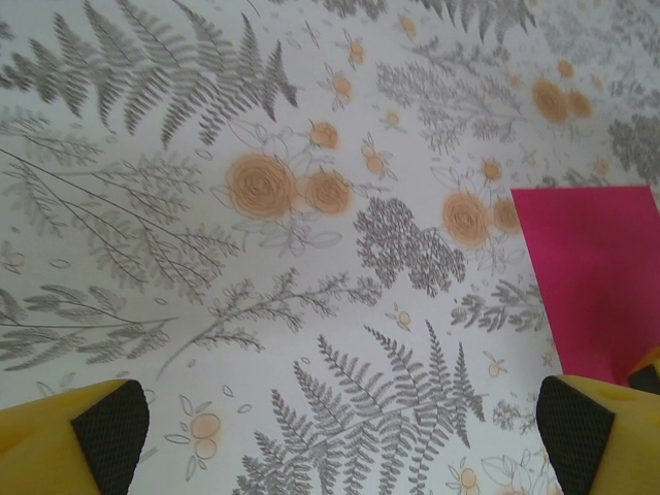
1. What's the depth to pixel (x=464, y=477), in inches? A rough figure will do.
9 in
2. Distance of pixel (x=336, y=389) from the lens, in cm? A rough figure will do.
22 cm
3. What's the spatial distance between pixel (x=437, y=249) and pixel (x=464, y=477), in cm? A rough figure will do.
14 cm
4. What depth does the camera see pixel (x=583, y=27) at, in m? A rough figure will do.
0.43 m
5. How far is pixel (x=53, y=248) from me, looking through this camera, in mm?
185 mm
